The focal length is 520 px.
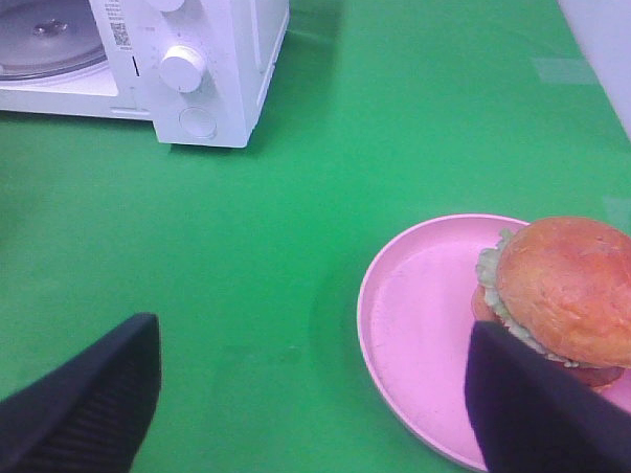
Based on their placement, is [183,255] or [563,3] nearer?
[183,255]

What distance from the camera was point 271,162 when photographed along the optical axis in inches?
20.92

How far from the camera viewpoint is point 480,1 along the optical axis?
0.742 m

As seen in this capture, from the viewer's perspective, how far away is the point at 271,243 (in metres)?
0.462

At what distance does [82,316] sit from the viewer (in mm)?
415

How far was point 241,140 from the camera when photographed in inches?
20.43

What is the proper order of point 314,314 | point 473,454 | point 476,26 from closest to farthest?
point 473,454
point 314,314
point 476,26

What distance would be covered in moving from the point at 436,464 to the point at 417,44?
1.702 feet

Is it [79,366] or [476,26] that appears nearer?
[79,366]

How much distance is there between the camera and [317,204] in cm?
49.3

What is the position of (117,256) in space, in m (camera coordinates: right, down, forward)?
(-0.169, 0.017, 0.453)

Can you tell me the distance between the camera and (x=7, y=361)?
0.391 m

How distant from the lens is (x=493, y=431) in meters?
0.109

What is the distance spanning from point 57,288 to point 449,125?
1.367 ft

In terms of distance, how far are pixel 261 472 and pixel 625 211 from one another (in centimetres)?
39.5

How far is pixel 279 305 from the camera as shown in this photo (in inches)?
16.58

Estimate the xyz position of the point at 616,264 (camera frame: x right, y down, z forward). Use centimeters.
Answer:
(16.5, 1.5, 28.8)

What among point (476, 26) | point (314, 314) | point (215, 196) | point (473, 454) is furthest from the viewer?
point (476, 26)

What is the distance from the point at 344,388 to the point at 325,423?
0.028 m

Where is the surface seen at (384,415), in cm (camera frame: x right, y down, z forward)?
(4.7, 12.2, 36.4)

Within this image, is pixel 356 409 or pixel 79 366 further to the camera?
pixel 356 409

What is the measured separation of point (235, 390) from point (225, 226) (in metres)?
0.157

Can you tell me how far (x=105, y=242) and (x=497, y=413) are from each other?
0.421m
